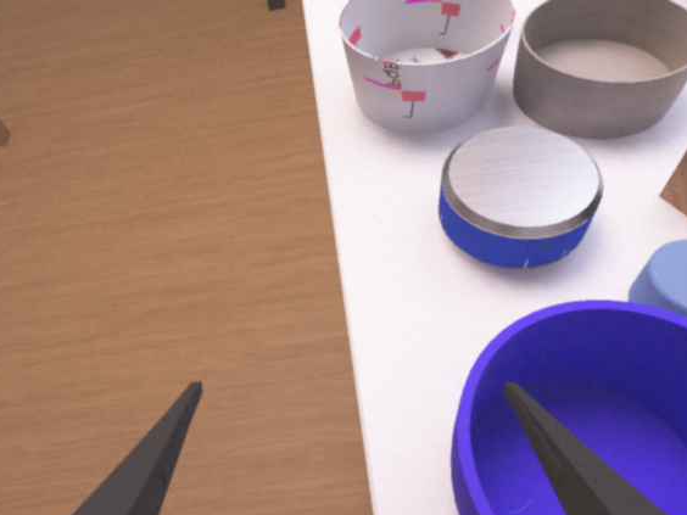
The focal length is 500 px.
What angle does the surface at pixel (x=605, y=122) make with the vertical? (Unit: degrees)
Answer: 4
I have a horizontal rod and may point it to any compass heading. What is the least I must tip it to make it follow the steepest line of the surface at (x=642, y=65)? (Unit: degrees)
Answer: 0
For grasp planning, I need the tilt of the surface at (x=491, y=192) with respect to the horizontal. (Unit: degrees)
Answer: 0
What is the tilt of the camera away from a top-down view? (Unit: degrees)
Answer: 38
